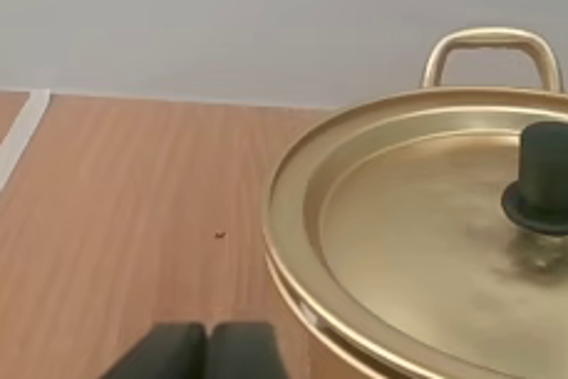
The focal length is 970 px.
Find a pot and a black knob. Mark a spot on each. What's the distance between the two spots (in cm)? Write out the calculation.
Pot: pixel (564, 305), depth ≈ 26.1 cm
Black knob: pixel (546, 201), depth ≈ 28.3 cm
Offset across the image ≈ 2.7 cm
Depth offset = 28.3 - 26.1 = 2.2 cm
Total distance = sqrt(offset across the image^2 + depth offset^2) = sqrt(2.7^2 + 2.2^2) = 3.5 cm
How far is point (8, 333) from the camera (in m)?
0.34
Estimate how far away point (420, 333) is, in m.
0.25
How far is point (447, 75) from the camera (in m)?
0.49
